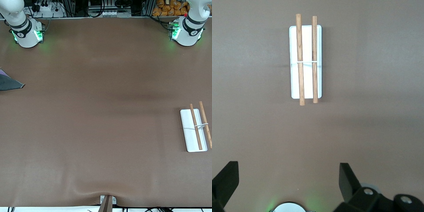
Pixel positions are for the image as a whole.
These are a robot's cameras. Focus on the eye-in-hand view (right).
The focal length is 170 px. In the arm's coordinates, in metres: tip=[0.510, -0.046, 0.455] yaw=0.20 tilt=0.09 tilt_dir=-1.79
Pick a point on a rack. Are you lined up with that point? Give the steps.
Rack: at (300, 58)
Spot straight below the gripper: (302, 103)
Gap right in the image ≈ 0.001 m
Gap up in the image ≈ 0.142 m
Image right, in the arm's axes = (cos(yaw), sin(yaw)) = (cos(0.20), sin(0.20)) = (0.980, 0.199)
Image up, in the arm's axes = (-sin(yaw), cos(yaw)) = (-0.199, 0.980)
Move = gap right * image right + gap up * image up = 0.001 * (0.980, 0.199) + 0.142 * (-0.199, 0.980) = (-0.027, 0.139) m
New position = tip + move = (0.510, -0.046) + (-0.027, 0.139) = (0.483, 0.093) m
Distance to move = sqrt((-0.027)^2 + 0.139^2) = 0.142 m
Lined up (within 0.02 m)? 0.142 >= 0.02, so no
